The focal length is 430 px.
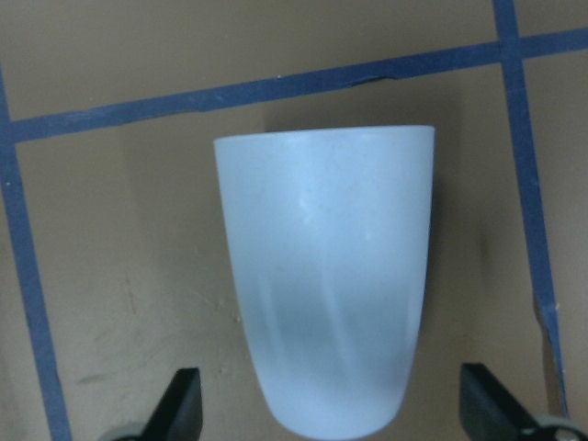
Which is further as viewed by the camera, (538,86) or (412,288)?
(538,86)

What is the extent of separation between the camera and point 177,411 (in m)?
0.119

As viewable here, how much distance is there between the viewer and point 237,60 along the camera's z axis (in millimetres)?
194

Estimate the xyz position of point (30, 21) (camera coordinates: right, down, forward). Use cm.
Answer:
(-12.0, -9.0, 19.1)

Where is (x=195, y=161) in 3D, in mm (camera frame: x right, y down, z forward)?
(-46, -27, 197)

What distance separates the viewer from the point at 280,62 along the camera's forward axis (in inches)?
7.64

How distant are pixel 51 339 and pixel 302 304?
137 millimetres

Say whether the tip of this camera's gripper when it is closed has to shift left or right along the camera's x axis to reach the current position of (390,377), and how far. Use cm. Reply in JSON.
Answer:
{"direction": "right", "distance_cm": 2.1}

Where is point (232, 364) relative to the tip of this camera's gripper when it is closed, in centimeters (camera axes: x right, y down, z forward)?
(-4.2, 1.1, 4.4)

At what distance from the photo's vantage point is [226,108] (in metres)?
0.195

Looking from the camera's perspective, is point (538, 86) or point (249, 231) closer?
point (249, 231)

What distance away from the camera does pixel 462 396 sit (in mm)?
144

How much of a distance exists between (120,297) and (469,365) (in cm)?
15.2

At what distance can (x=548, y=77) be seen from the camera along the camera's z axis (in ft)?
0.643

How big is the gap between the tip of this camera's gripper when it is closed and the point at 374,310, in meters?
0.039

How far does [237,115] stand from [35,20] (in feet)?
0.329

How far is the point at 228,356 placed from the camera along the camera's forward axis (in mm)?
204

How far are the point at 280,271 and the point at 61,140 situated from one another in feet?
0.427

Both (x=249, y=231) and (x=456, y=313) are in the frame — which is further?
(x=456, y=313)

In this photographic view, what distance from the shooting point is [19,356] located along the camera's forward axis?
0.661ft

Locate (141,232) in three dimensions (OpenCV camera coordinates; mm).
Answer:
(-72, 6, 199)

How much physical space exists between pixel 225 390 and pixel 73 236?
0.102 m

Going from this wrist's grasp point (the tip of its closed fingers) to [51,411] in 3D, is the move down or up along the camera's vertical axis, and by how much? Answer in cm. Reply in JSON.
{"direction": "down", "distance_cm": 3.4}

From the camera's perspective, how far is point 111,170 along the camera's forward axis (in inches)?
7.74

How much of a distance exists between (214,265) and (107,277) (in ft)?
0.164
